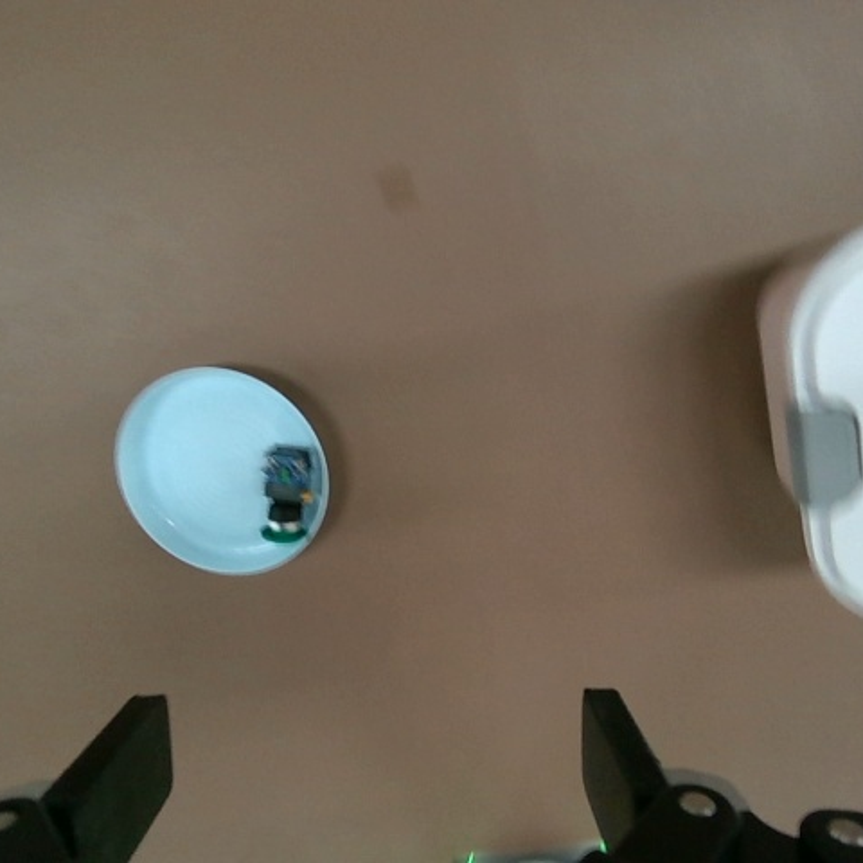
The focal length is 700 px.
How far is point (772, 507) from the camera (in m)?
0.562
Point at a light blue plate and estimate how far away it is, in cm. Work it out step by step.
Location: (196, 435)
Edges: (142, 391), (301, 549)
Apparent size = sqrt((301 - 142)^2 + (549 - 391)^2) = 224 px
Actual size ≈ 18.9 cm
Depth = focal length * actual size / apparent size = 700 * 18.9 / 224 = 59.1 cm
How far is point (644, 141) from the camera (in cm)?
49.7
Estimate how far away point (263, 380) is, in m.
0.583
